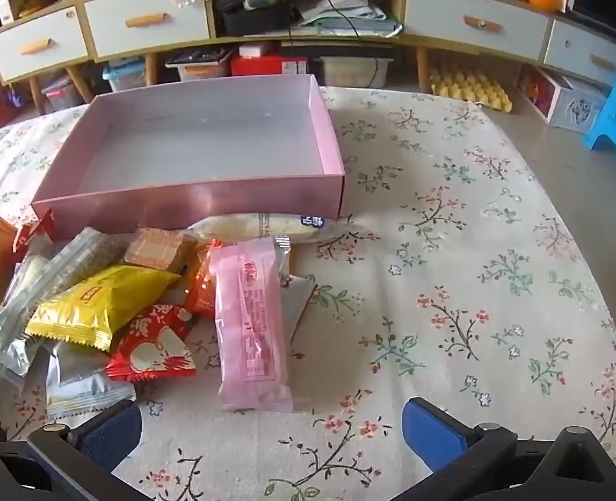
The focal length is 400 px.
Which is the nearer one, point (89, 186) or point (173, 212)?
point (173, 212)

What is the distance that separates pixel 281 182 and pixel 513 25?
3.711 ft

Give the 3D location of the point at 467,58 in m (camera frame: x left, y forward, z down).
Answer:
(-0.592, 1.279, -0.719)

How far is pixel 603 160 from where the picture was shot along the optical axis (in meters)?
1.066

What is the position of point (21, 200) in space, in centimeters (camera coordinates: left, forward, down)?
(29.5, 33.9, -6.3)

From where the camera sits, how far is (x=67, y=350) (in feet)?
0.619

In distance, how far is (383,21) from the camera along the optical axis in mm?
978

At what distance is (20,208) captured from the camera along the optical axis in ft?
1.088

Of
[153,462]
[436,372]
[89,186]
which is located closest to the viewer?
[153,462]

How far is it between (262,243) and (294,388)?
87 mm

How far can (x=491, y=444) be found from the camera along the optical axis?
0.240 feet

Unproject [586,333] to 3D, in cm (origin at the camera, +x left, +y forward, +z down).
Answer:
(-21.3, 24.6, 5.4)

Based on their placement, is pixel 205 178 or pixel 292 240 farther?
pixel 205 178

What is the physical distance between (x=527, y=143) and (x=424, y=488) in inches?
49.11

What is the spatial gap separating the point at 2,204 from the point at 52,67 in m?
0.993

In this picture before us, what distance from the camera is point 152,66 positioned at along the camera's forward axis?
1.094m

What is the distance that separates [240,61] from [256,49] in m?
0.060

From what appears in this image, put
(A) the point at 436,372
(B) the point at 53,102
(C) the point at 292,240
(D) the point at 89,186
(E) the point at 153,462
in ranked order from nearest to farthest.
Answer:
(E) the point at 153,462 < (A) the point at 436,372 < (C) the point at 292,240 < (D) the point at 89,186 < (B) the point at 53,102

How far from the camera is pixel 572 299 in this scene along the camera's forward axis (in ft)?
0.874

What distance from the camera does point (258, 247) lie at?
0.235 meters

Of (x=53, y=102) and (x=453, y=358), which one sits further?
(x=53, y=102)

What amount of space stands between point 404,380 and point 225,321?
0.364 feet

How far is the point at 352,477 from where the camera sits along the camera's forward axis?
0.186m
